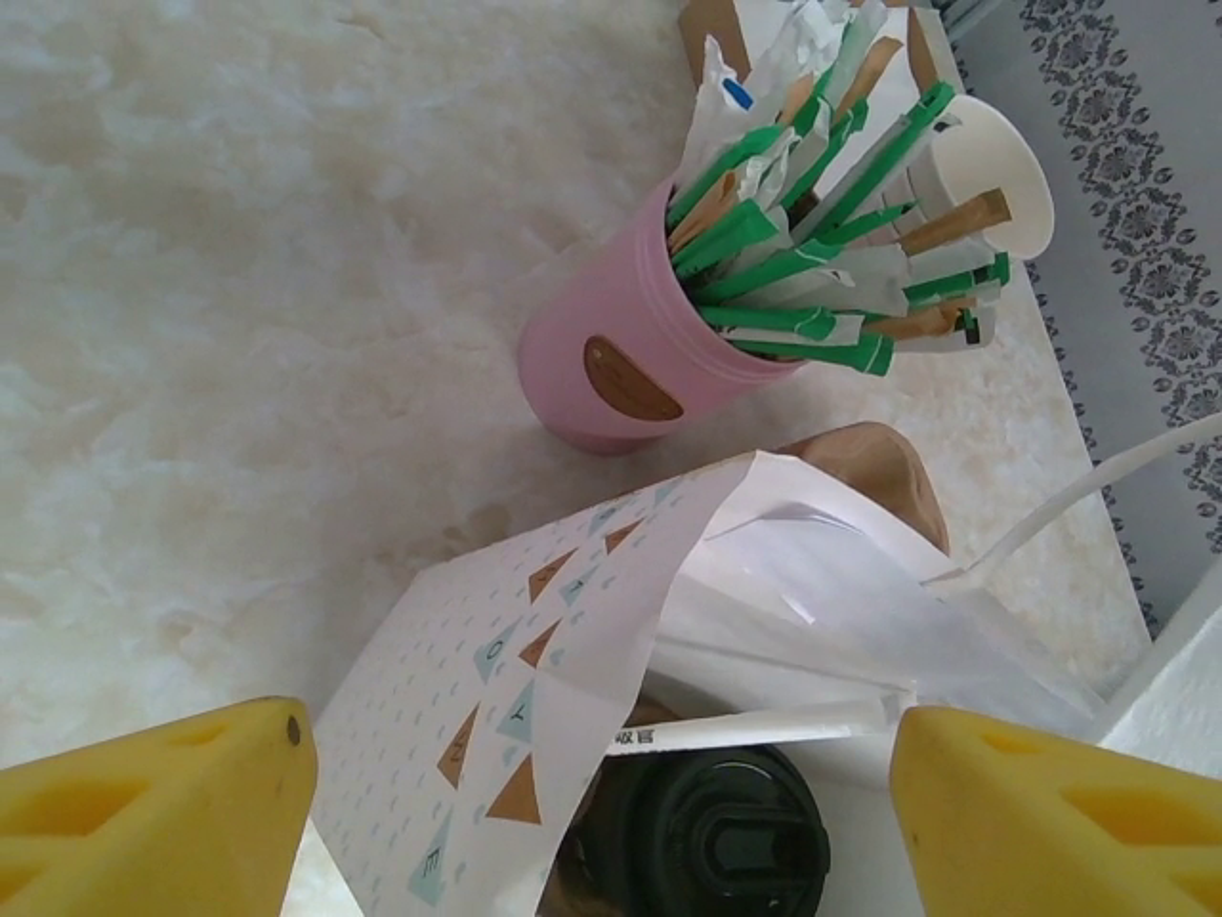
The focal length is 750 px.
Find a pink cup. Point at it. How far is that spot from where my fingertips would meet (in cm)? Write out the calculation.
Where the fingertips would meet: at (604, 739), depth ≈ 9.4 cm
Pink cup: at (621, 363), depth ≈ 35.1 cm
Ahead = object depth - fingertip depth = 35.1 - 9.4 = 25.7 cm
Right of the fingertips ≈ 1.0 cm
Down from the fingertips ≈ -8.1 cm
Straight-line distance = √(ahead² + right² + down²) = √(25.7² + 1.0² + (-8.1)²) = 27.0 cm
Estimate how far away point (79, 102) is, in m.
0.360
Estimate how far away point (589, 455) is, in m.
0.443
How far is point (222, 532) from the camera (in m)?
0.345
